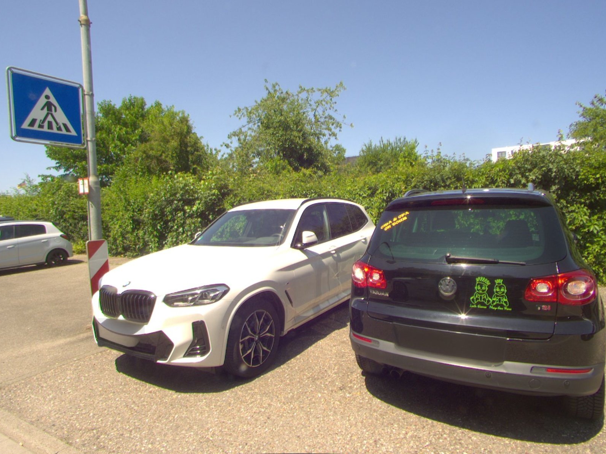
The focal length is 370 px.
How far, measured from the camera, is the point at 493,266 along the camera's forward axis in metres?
2.41

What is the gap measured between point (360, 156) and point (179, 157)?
15.5m

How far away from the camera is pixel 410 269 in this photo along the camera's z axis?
2556 mm

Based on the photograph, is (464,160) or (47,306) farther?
(464,160)

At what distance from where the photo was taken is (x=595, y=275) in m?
2.24

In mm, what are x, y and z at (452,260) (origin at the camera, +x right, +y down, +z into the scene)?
(970, 207, 2412)

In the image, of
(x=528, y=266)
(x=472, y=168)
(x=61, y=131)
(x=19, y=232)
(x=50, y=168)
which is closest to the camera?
(x=528, y=266)

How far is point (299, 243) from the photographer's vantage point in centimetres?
433

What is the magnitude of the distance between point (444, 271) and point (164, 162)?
16.1 meters

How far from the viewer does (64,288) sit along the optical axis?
7975 mm

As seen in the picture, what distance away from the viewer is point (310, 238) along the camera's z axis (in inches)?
168

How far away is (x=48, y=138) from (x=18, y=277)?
22.8 feet

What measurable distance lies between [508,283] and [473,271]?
22 cm

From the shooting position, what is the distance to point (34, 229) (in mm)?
12085

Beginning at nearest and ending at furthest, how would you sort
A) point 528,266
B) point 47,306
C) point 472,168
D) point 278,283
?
1. point 528,266
2. point 278,283
3. point 47,306
4. point 472,168

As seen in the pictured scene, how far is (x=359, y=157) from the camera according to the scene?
94.9 feet

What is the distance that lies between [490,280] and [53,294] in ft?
27.0

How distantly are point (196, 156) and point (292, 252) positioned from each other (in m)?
14.4

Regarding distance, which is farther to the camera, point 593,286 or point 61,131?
point 61,131

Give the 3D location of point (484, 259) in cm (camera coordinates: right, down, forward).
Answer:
(111, 19, 229)

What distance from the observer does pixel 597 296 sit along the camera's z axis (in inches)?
91.1

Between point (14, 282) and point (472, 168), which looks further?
point (14, 282)

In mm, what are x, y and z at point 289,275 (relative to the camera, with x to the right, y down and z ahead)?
(-147, 498, 3931)
